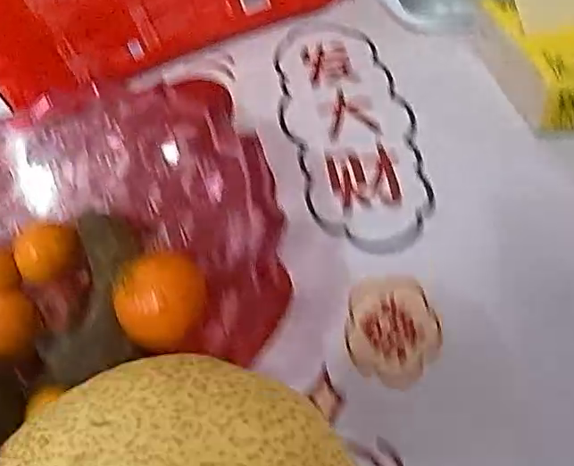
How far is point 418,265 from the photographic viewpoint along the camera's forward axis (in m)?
0.295

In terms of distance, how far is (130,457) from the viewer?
7.5 centimetres

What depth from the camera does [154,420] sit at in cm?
8.0

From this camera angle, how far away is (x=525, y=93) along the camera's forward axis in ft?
1.097

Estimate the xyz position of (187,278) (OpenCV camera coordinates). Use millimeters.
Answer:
(-45, 21, 247)

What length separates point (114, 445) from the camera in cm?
7.7

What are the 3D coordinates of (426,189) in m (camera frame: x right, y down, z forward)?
(0.084, -0.029, 0.324)

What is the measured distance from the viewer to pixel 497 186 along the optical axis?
12.59 inches

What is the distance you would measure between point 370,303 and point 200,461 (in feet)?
0.713

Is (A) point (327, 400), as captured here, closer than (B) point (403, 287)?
Yes

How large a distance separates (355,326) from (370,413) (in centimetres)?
4.7

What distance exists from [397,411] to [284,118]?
212mm

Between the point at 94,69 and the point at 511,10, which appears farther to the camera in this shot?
the point at 94,69

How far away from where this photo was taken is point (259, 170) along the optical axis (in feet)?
0.846

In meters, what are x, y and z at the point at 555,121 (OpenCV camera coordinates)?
(0.176, -0.084, 0.326)

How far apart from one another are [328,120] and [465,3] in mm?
154

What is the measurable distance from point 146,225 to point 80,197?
56 mm

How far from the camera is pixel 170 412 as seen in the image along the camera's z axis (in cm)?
8.2

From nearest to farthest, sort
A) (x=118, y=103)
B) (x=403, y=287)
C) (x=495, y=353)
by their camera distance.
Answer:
1. (x=495, y=353)
2. (x=403, y=287)
3. (x=118, y=103)

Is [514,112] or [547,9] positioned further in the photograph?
[514,112]

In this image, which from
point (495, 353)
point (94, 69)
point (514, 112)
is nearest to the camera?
point (495, 353)

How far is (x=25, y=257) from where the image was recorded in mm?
294

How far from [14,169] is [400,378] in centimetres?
27.2
